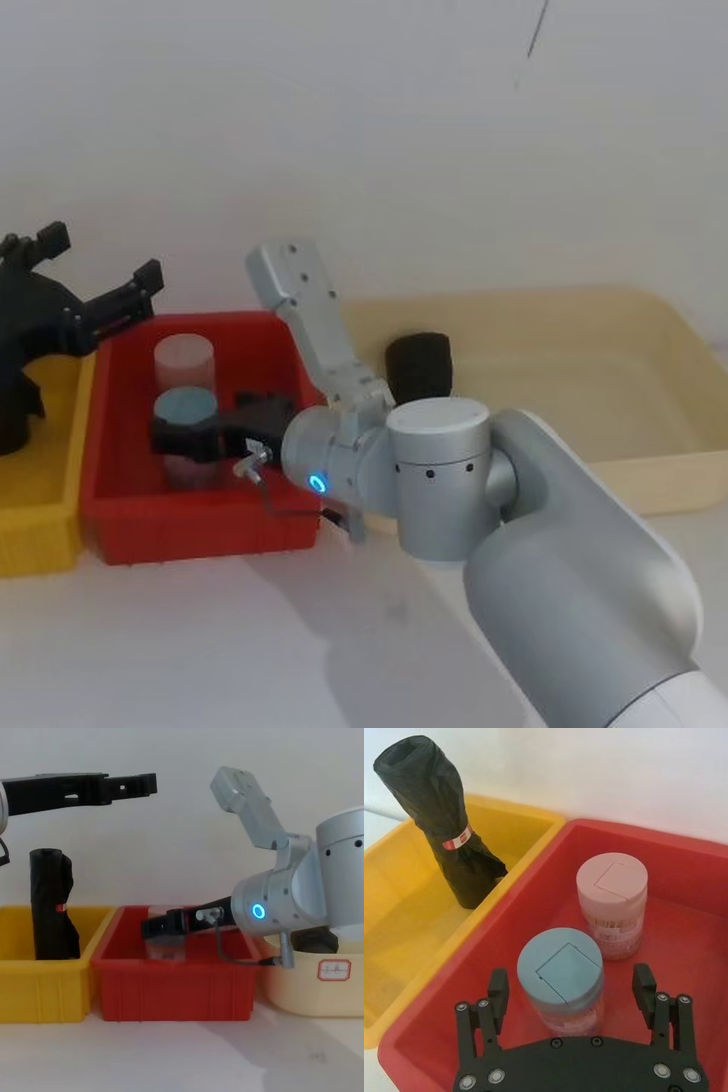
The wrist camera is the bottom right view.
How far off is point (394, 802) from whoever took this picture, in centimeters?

Somewhere near 47.9 centimeters.

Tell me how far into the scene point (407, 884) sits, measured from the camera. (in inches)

Roughly 13.8 inches.

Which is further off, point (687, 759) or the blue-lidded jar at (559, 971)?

Point (687, 759) sits farther back.

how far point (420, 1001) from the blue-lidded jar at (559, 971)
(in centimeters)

9.0 centimeters or so.

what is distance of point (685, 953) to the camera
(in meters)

Close to 0.244 meters.

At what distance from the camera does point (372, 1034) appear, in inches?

Approximately 7.1 inches.

